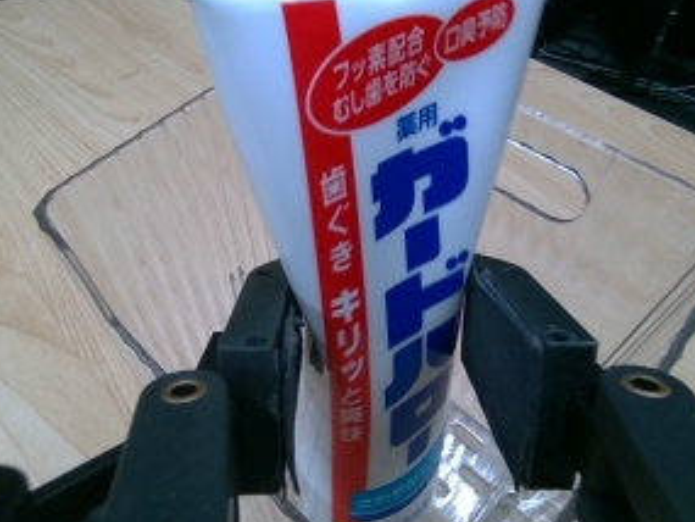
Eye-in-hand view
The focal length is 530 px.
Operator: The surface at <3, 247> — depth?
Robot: 23.2 cm
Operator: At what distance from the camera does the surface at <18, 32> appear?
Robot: 35.5 cm
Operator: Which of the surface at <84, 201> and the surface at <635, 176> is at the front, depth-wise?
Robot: The surface at <84, 201>
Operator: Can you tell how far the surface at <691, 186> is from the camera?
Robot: 28.4 cm
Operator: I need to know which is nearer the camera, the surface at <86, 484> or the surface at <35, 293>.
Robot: The surface at <86, 484>
